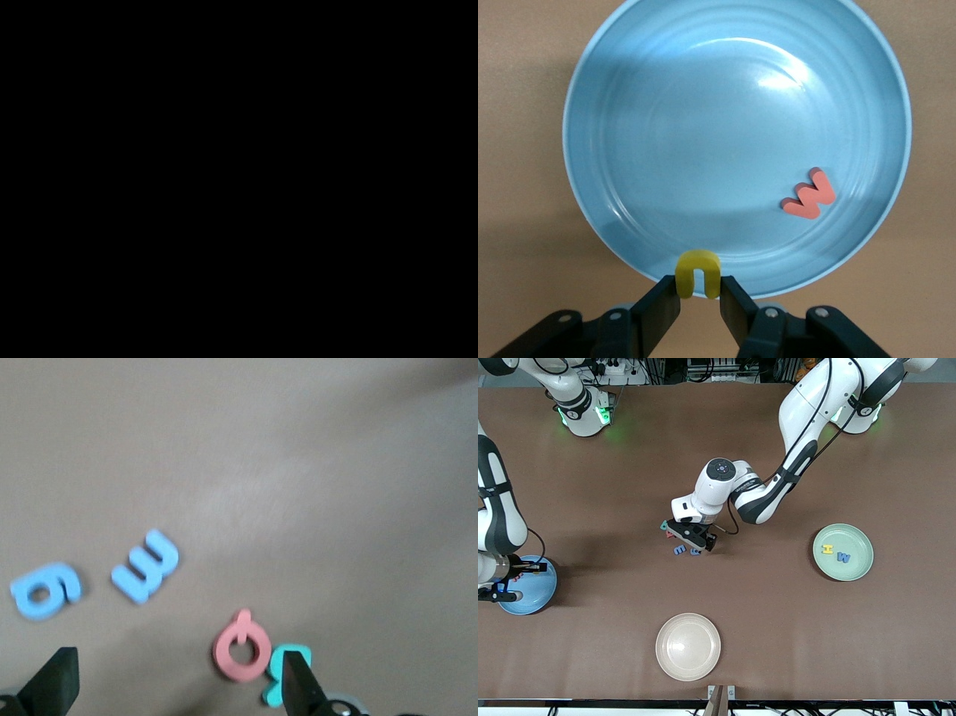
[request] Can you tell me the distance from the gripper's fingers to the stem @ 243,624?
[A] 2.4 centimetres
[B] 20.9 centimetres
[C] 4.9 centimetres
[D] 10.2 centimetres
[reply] C
